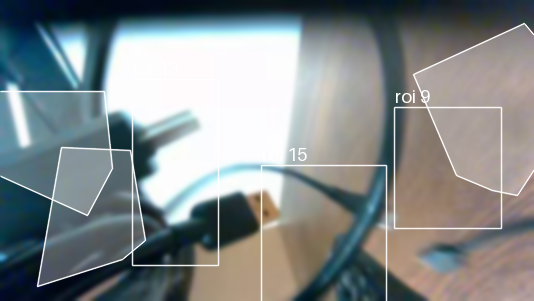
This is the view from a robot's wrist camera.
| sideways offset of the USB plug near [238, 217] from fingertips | Left by 1.0 cm. |
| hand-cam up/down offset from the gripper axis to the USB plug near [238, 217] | Up by 0.4 cm. |
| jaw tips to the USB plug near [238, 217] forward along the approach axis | 1.2 cm. |
